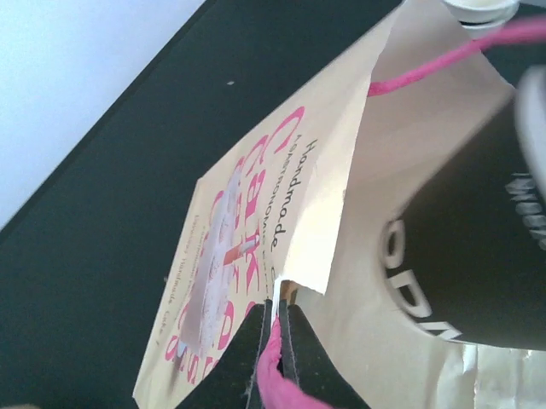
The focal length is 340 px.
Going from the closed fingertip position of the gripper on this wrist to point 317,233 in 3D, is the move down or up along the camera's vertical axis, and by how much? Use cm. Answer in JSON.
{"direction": "up", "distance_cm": 2.6}

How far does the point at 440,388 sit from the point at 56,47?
59.8 centimetres

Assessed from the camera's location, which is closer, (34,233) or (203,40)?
(34,233)

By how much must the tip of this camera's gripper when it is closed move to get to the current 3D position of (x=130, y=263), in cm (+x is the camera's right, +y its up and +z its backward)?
(-18.0, -3.8, -32.4)

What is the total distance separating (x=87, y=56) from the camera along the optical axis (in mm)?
495

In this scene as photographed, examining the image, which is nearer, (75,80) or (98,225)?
(98,225)

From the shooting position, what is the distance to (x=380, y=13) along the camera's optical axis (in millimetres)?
533

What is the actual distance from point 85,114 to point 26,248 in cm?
22.2

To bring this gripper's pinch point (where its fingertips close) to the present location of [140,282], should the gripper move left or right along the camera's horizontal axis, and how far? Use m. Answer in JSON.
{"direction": "left", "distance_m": 0.164}

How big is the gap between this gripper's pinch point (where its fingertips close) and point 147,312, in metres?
0.342

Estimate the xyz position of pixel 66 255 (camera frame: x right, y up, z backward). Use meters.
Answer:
(-0.274, -0.064, -0.439)

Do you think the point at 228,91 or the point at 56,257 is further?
the point at 228,91

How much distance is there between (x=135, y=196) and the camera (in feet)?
1.509

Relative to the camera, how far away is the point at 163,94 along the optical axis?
1.749ft

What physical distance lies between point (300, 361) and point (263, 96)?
478 mm

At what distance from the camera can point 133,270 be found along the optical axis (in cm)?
41.5

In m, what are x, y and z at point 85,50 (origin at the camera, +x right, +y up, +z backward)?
(-0.278, 0.231, -0.489)

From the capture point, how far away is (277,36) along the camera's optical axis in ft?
1.798

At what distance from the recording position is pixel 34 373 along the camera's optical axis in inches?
15.00

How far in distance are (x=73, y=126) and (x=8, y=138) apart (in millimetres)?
91

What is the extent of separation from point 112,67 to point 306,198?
557 millimetres

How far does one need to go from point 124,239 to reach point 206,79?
27.8 cm

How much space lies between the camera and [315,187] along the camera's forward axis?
103 millimetres

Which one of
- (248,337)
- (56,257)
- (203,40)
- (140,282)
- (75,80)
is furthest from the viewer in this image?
(203,40)

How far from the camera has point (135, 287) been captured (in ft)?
1.328

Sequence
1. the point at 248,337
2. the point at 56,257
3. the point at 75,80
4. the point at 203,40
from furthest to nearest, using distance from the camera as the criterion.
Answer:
the point at 203,40 → the point at 75,80 → the point at 56,257 → the point at 248,337

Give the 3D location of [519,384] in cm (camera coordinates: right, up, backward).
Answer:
(20.5, -14.8, -27.6)
